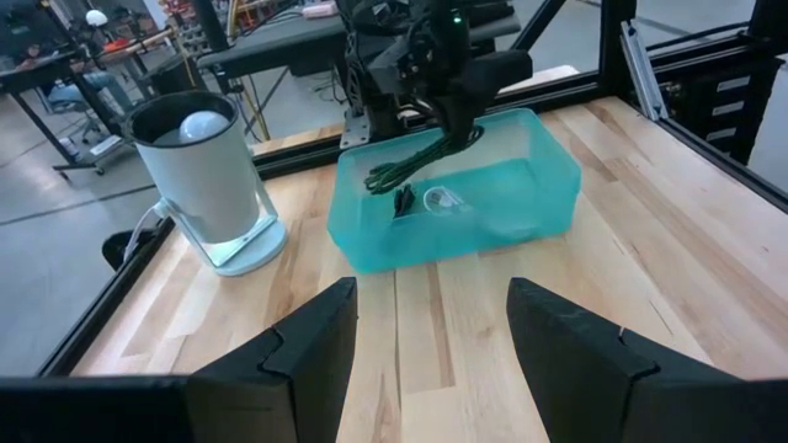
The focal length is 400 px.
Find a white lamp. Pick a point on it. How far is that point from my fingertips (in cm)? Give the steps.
Where the fingertips would meet: pixel (434, 296), depth ~ 11.0 cm
White lamp: pixel (192, 148), depth ~ 46.2 cm
Ahead = object depth - fingertip depth = 46.2 - 11.0 = 35.2 cm
Right of the fingertips ~ -24.9 cm
Down from the fingertips ~ -11.1 cm
Distance = sqrt(ahead**2 + right**2 + down**2) = sqrt(35.2**2 + (-24.9)**2 + (-11.1)**2) = 44.5 cm
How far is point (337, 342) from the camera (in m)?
0.082
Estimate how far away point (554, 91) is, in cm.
82.5
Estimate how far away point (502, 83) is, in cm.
32.7
